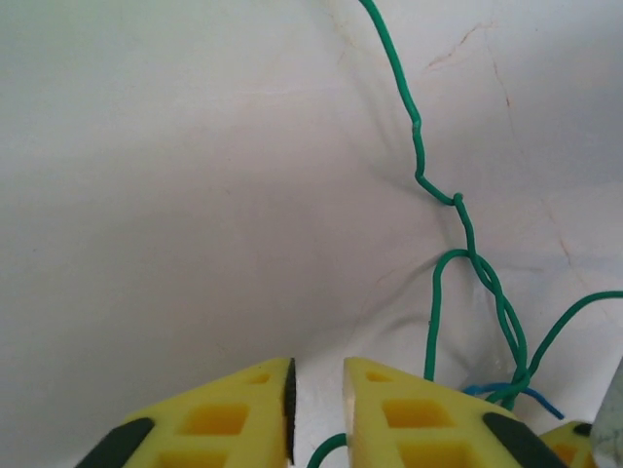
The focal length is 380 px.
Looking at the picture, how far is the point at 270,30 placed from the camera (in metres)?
0.13

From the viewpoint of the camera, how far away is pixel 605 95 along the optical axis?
19.7cm

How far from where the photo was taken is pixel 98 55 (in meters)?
0.11

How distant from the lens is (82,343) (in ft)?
0.35

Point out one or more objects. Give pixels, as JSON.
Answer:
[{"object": "green cable", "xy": [419, 146]}]

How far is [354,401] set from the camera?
0.07 meters

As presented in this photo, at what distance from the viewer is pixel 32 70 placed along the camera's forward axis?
104 millimetres

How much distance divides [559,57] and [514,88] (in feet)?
0.12

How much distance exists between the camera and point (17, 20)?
10.3cm

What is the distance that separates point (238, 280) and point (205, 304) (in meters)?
0.01

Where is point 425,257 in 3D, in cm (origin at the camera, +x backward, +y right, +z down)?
(-15.2, 4.5, 1.0)

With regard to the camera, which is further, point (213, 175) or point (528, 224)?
point (528, 224)

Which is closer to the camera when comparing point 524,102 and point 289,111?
point 289,111

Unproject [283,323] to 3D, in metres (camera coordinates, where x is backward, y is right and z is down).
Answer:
(-0.129, -0.010, 0.030)

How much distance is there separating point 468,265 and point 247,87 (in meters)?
0.11

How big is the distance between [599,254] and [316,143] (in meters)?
0.16

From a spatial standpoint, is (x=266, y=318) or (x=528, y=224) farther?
(x=528, y=224)

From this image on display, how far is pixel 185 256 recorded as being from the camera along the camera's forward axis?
0.12m
